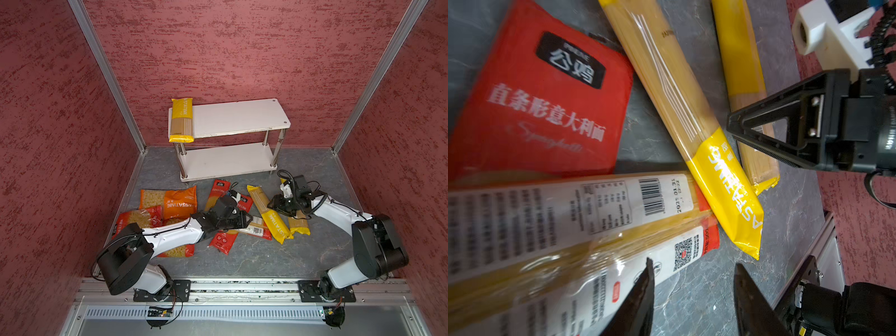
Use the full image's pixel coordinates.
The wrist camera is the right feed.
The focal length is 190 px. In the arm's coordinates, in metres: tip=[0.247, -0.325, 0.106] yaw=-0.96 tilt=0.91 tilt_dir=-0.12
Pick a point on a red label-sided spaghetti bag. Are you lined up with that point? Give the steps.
Red label-sided spaghetti bag: pixel (544, 226)
Where the gripper would land if lowered vertically: (641, 253)
Error right in the image ≈ -0.058 m
Error up in the image ≈ 0.022 m
Image right, in the arm's axes = (cos(yaw), sin(yaw)) = (cos(-0.96), sin(-0.96)) = (0.574, -0.819)
Image up, in the arm's axes = (-sin(yaw), cos(yaw)) = (0.819, 0.574)
Move = error right × image right + error up × image up = -0.058 × (0.574, -0.819) + 0.022 × (0.819, 0.574) = (-0.015, 0.060) m
Goal = tip + move = (0.247, -0.325) + (-0.015, 0.060) = (0.232, -0.265) m
Length of the move = √((-0.015)² + 0.060²) = 0.062 m
Lined up (within 0.02 m)? 0.062 ≥ 0.02, so no
